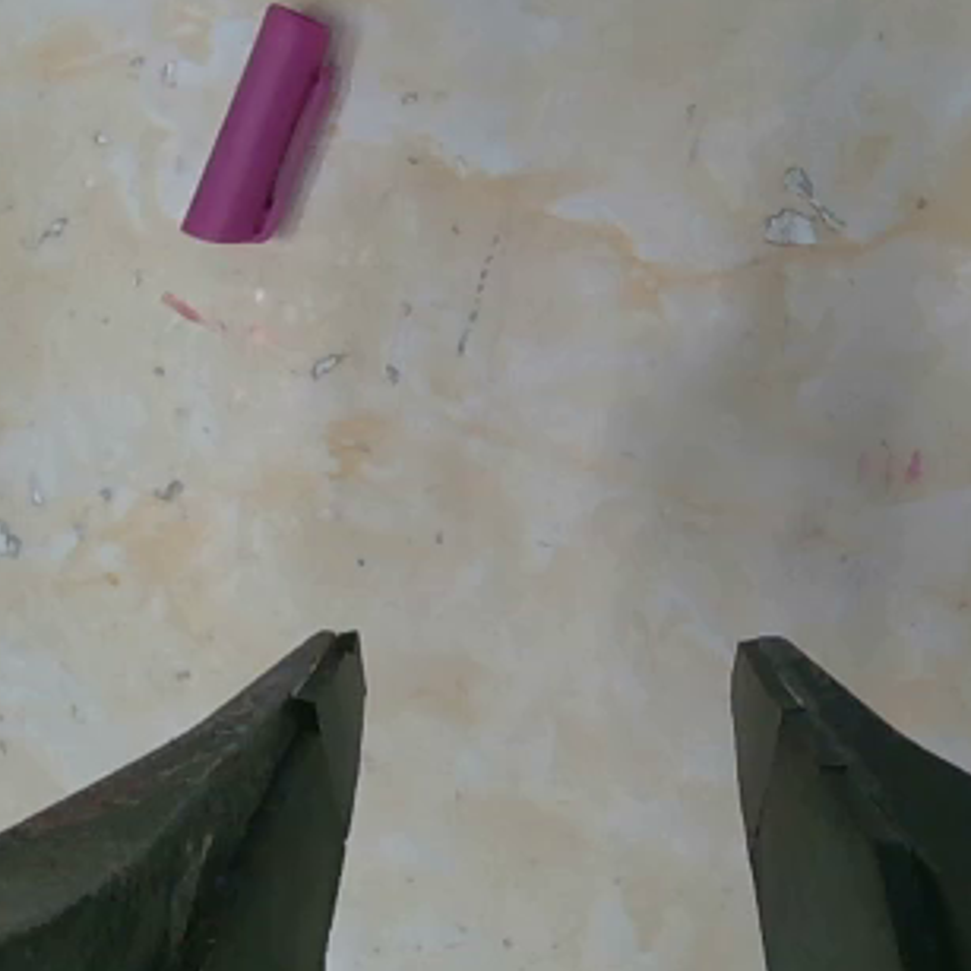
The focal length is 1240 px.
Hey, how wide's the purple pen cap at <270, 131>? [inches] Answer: Something like 0.6 in.
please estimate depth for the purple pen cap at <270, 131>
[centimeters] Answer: I'd say 20.8 cm.
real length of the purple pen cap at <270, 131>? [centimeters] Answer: Around 4.0 cm, longest side.
